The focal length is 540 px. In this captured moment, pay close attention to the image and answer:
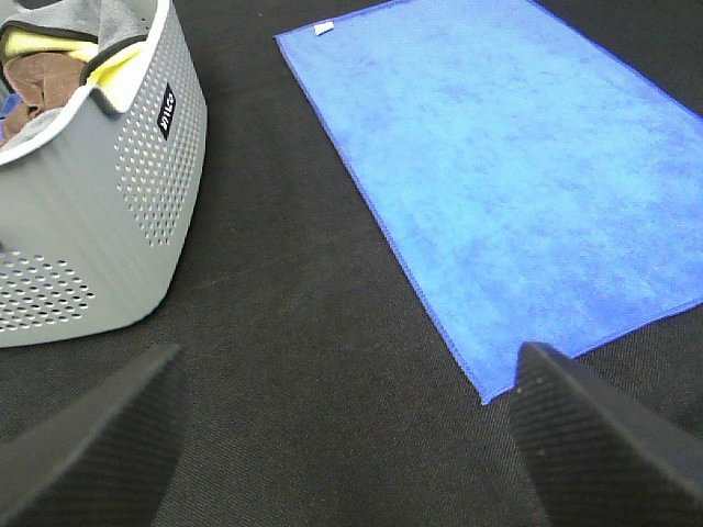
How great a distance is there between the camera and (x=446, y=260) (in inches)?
18.08

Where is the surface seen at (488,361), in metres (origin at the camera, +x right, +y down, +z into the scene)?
(0.101, 0.089, 0.395)

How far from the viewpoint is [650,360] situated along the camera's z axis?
38.1cm

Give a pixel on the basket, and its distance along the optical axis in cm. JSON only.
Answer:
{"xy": [100, 210], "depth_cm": 36.6}

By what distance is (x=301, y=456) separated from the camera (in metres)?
0.37

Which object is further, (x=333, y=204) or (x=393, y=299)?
(x=333, y=204)

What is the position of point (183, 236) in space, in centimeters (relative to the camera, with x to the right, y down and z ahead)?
(-15.1, -0.3, 49.6)

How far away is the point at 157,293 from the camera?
17.68 inches

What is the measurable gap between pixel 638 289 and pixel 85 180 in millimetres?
404

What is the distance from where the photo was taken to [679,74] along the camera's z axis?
1.926 feet

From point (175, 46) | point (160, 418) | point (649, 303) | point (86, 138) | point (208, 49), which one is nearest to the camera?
point (160, 418)

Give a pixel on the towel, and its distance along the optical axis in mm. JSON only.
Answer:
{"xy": [516, 177], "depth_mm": 514}

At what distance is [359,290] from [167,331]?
16.1 cm

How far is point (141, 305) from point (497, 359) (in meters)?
0.28

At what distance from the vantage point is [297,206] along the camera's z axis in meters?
0.52

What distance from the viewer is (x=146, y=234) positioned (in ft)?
1.39

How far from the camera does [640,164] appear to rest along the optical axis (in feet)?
1.66

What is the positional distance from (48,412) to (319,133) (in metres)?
0.36

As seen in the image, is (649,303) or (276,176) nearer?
(649,303)
